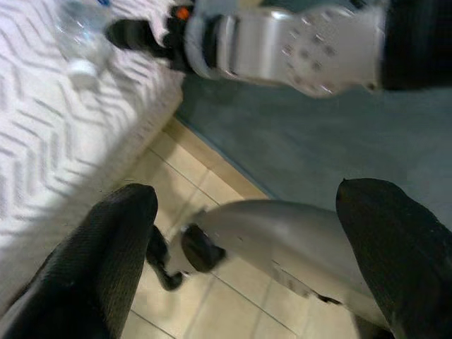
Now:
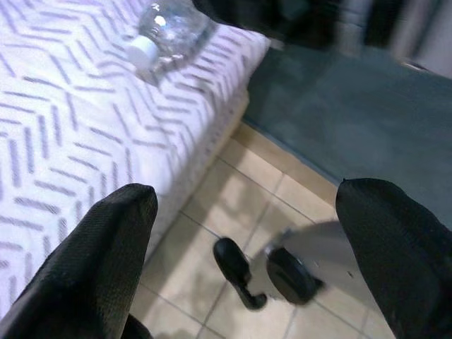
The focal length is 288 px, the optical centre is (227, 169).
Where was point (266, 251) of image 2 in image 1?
[182, 230]
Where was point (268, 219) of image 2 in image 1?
[190, 209]
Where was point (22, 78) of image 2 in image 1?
out of view
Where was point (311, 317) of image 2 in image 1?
[221, 296]
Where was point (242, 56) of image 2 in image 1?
hidden
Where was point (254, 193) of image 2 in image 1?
[180, 184]
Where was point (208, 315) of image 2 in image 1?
hidden
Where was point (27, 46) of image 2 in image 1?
out of view
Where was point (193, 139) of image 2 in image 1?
[129, 126]
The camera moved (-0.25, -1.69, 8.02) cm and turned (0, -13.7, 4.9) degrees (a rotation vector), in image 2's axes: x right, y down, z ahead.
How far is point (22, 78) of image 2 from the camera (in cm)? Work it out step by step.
Match in image 1: out of view, so can't triangulate
Estimated depth: about 24.2 cm
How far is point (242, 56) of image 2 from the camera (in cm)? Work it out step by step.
Match in image 1: hidden, so can't triangulate
Estimated depth: about 36.1 cm
